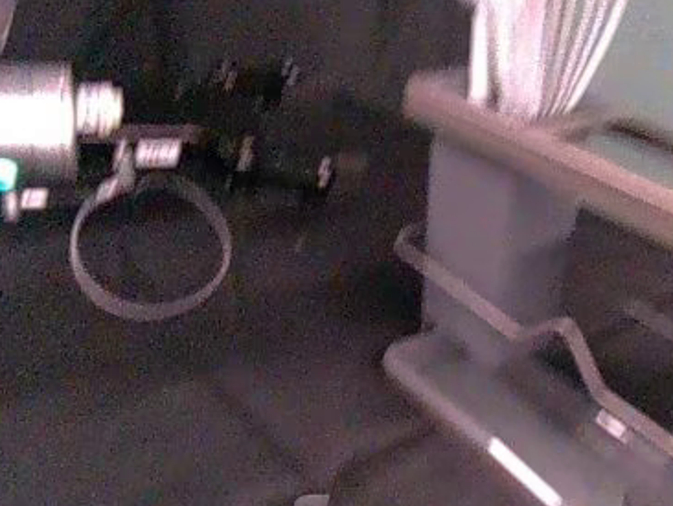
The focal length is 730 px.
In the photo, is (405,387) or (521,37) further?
(405,387)

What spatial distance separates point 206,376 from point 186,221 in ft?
0.55

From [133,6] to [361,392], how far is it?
55.5 cm

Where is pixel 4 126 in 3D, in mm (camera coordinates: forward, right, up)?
(357, -153, 59)

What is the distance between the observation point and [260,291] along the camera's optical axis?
0.46 meters

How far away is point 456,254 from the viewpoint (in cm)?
33.2

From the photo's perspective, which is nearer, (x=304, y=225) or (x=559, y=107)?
(x=559, y=107)

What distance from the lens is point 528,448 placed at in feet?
1.11

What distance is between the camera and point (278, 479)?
33.7 centimetres

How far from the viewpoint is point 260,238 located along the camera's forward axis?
0.52 metres

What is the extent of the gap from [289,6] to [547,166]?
64.9 centimetres

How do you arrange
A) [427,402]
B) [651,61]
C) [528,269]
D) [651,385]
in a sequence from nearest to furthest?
[528,269], [427,402], [651,385], [651,61]

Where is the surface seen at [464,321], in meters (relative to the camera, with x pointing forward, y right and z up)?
(0.340, 0.061, -0.032)

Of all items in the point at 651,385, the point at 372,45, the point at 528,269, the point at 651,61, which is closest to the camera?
the point at 528,269

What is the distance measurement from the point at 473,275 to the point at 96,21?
0.59 metres

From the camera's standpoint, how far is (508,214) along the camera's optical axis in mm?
296

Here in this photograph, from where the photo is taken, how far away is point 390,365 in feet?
1.26

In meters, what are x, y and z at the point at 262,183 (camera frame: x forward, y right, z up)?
(0.402, -0.039, 0.038)

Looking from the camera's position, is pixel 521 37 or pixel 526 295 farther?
pixel 526 295

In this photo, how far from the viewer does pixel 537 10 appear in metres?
0.29

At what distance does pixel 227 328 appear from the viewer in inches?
17.00

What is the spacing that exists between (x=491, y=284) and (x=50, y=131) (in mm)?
222

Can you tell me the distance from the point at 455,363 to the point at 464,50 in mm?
644
